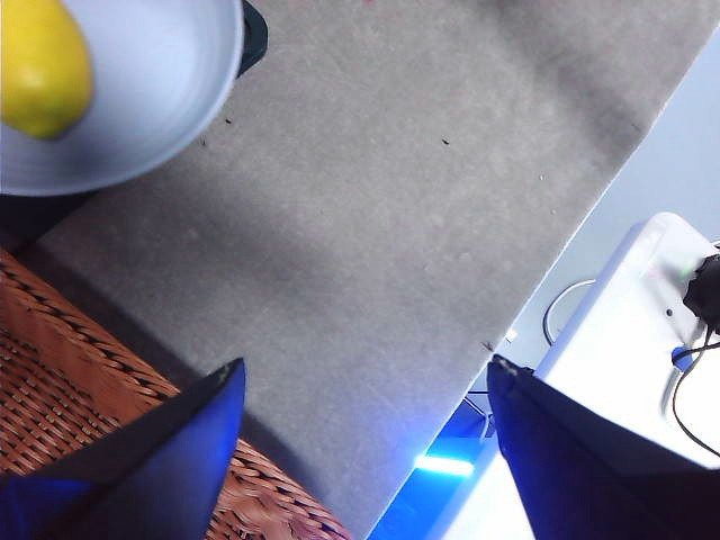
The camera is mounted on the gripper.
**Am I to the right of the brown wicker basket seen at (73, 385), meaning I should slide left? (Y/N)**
Y

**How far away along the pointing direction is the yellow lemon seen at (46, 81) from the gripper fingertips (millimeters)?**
Approx. 197 millimeters

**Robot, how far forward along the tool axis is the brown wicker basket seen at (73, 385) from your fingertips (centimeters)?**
Approx. 14.1 centimeters

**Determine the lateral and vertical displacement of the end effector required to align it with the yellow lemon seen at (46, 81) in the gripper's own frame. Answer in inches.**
7.2 inches left and 2.8 inches up

